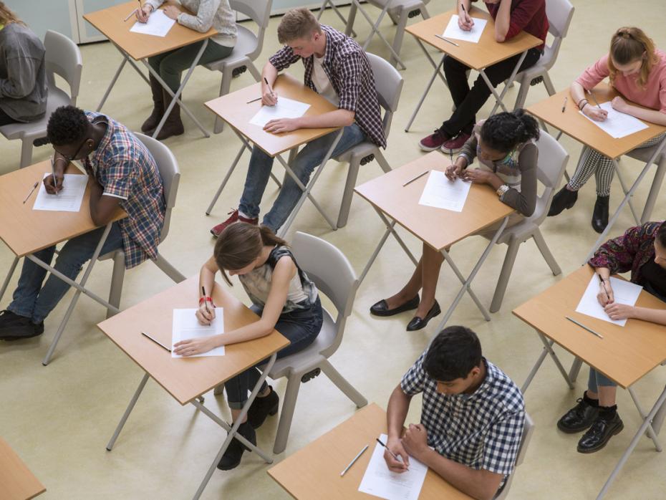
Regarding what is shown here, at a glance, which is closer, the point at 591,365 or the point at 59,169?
the point at 591,365

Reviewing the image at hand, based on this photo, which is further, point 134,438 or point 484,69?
point 484,69

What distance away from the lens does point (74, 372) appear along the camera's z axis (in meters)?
4.20

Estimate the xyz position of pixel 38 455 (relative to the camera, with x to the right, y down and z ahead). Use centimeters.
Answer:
(-130, 91, 381)

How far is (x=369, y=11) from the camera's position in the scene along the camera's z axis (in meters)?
7.13

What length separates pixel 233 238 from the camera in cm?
331

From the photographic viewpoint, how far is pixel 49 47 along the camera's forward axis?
5191mm

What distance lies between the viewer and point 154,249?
13.9ft

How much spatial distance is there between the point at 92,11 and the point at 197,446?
380 cm

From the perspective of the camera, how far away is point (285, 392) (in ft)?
12.9

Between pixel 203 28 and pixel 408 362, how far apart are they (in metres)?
2.42

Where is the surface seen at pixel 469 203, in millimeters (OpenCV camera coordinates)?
(640, -217, 4062)

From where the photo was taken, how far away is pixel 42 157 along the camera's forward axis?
554cm

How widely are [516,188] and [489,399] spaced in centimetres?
166

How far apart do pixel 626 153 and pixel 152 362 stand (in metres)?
2.89

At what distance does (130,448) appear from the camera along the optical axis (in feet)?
12.7

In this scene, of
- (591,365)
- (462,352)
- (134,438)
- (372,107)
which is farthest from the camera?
(372,107)

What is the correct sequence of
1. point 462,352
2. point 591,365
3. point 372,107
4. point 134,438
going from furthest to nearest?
point 372,107
point 134,438
point 591,365
point 462,352

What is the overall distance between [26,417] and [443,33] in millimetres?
3248

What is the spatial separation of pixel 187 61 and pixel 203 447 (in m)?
2.64

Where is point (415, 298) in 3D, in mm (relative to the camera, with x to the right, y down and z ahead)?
(437, 256, 4578)

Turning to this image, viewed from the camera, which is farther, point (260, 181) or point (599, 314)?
point (260, 181)

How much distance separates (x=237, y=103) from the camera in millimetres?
4680
